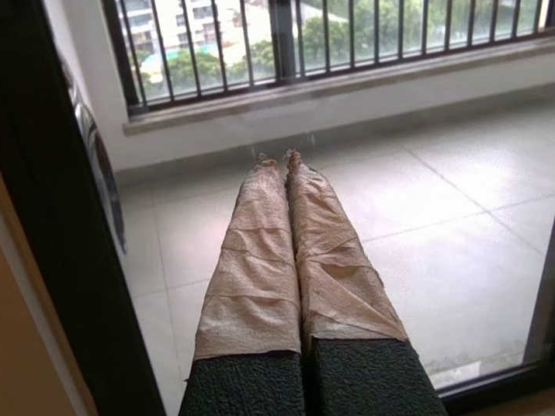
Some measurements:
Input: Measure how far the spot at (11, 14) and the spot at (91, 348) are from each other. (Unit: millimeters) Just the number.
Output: 453
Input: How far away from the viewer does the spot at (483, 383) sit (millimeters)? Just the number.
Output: 1187
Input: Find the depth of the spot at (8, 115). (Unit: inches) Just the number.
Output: 20.5
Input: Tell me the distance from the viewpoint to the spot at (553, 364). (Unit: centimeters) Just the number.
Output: 120.1
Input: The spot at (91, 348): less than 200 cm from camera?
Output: Yep.
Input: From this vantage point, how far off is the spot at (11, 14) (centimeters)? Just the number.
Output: 48.0
